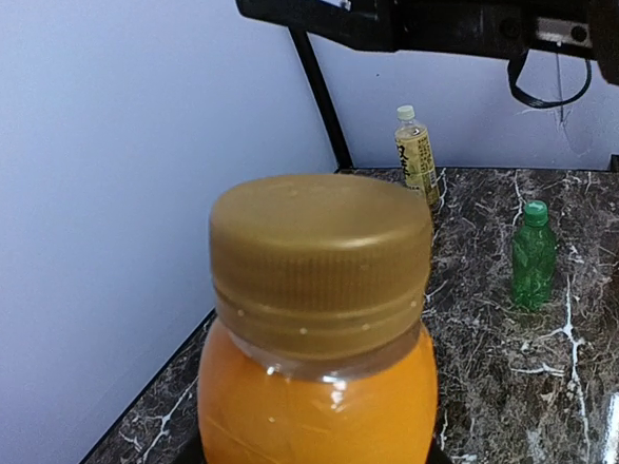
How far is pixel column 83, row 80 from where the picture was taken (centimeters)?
The depth is 47 centimeters.

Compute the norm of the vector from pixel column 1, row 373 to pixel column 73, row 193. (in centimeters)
They're about 31 centimeters apart.

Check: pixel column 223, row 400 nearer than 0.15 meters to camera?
yes

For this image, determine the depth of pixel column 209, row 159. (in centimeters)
Around 69 centimeters.

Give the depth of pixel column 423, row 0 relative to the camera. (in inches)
Somewhere near 4 inches.

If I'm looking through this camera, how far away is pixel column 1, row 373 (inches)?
About 15 inches from the camera.

